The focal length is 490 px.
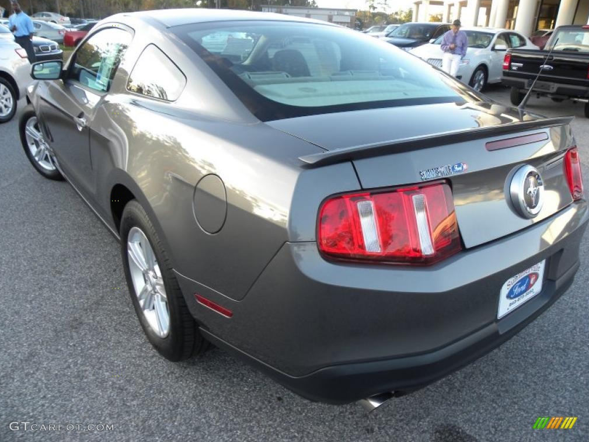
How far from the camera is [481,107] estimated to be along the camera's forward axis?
7.63 feet

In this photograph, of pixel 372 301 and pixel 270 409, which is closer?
pixel 372 301

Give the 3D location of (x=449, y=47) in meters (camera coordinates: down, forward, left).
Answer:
(-3.61, 10.13, -3.24)

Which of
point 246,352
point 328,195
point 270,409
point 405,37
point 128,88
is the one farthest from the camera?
point 405,37

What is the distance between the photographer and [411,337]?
5.15ft

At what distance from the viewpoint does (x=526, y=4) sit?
24.6 m

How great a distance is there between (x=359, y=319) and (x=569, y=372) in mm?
1461

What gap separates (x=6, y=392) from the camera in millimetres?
2173

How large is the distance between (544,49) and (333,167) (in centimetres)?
929

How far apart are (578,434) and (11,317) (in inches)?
113

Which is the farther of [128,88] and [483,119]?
[128,88]

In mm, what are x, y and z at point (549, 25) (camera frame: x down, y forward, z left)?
(-13160, 32798, -17181)

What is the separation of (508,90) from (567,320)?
11.9m

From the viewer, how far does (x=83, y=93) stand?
123 inches

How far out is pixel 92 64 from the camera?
10.7ft

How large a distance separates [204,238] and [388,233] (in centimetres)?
68

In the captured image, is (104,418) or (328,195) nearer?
(328,195)

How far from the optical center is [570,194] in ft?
7.15

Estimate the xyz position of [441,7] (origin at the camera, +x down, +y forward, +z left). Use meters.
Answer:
(-26.11, 59.53, -17.96)

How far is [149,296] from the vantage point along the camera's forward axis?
2.47 m

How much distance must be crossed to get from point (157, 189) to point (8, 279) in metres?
1.75

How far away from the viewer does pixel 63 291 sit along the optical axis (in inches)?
118

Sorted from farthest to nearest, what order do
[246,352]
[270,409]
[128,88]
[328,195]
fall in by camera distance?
[128,88]
[270,409]
[246,352]
[328,195]
